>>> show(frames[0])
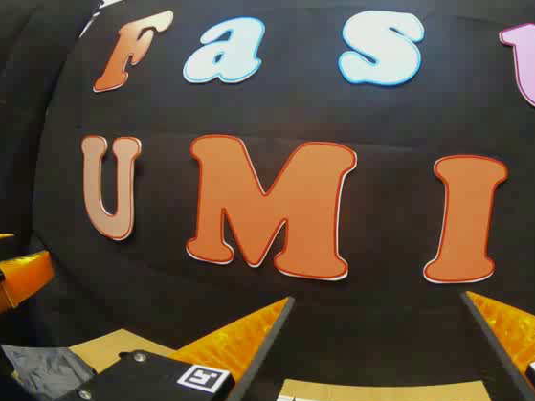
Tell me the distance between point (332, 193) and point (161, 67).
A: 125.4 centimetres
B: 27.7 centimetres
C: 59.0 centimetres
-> C
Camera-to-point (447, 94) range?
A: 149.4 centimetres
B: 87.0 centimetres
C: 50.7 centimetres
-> C
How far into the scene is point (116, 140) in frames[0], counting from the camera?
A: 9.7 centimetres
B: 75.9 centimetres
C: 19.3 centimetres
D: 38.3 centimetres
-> B
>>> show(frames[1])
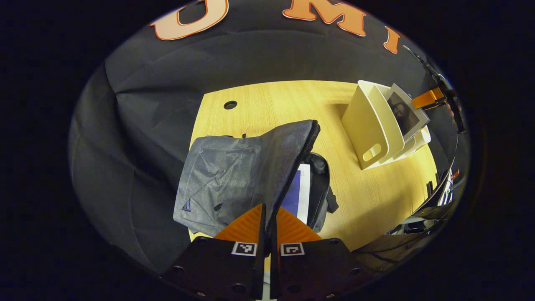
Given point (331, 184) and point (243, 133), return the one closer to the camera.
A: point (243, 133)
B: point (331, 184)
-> B
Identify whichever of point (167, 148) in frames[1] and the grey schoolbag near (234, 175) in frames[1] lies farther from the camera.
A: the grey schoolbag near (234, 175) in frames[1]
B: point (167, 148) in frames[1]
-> B
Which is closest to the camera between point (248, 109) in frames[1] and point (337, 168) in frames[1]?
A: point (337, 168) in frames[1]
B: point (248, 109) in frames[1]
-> A
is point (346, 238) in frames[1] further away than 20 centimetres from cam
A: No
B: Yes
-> B
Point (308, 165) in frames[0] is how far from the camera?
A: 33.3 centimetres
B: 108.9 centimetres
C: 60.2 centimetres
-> C
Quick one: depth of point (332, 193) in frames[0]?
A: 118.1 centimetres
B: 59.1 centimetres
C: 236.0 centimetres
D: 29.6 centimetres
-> B
